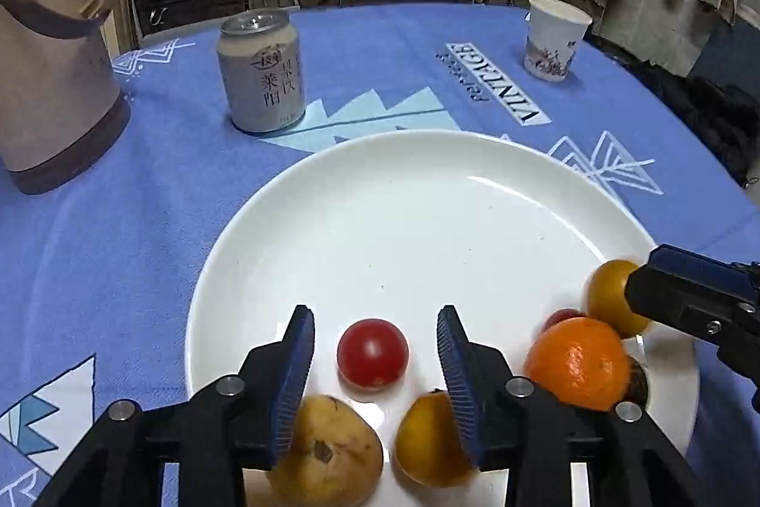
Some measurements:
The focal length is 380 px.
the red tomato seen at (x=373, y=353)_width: 3.0 centimetres
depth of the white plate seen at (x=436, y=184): 23.6 centimetres
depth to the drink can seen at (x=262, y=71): 24.8 centimetres
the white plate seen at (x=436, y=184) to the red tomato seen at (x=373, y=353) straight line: 12.6 centimetres
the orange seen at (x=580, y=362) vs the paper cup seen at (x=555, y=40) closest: the orange
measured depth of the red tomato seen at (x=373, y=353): 14.3 centimetres
